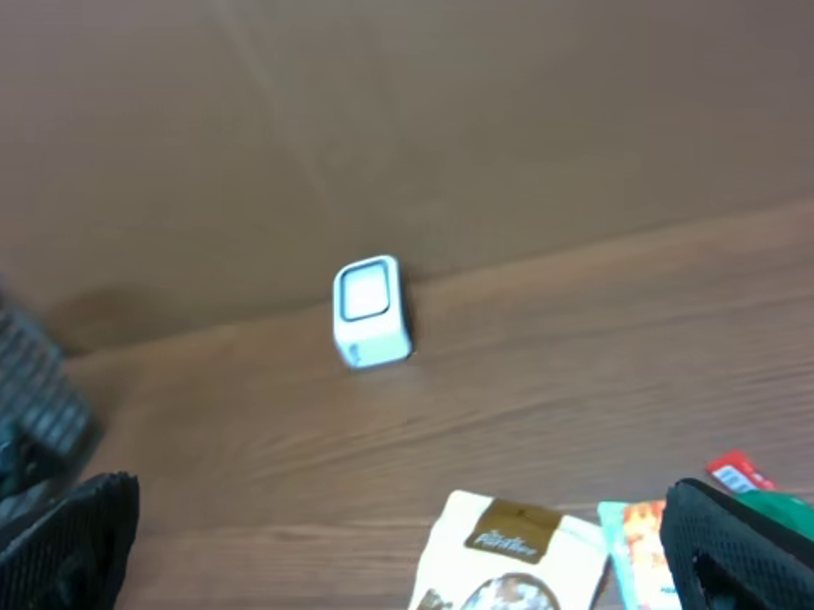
Question: Quick one: in the hand's frame, is the green lid near <792, 510> up or down from the tool line, and how far in inches? Reply in plain English.
Answer: A correction of 7.8 in down.

Question: how much do i slide the jaws over and up or down so they're lined up on the packet near <514, 556>
Measure in inches. Reply in plain English.
Answer: Shift 3.6 in to the right and 12.0 in down.

Question: Based on this wrist cam shot, is the green lid near <792, 510> left of where the TCP is now? Reply YES or NO.
Answer: NO

Question: How much reach is still needed along the approach axis to get level with the green lid near <792, 510> in inches? Reply in plain English.
Answer: 7.6 in.

